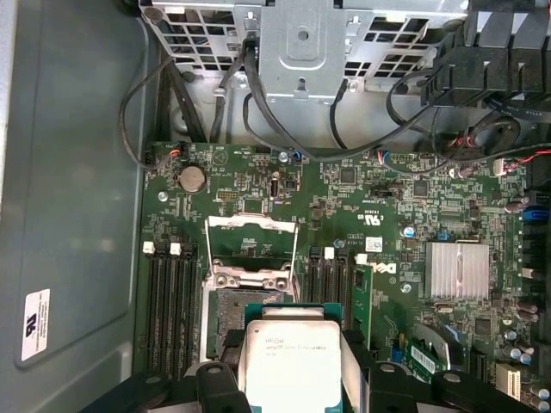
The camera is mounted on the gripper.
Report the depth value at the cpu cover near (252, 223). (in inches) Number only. 10.4
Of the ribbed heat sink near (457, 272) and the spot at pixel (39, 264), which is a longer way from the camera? ribbed heat sink near (457, 272)
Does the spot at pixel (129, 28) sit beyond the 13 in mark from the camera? Nope.
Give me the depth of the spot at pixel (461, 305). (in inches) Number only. 10.4
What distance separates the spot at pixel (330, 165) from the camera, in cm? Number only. 27.2
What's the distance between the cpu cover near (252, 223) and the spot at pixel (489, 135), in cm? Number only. 20.6
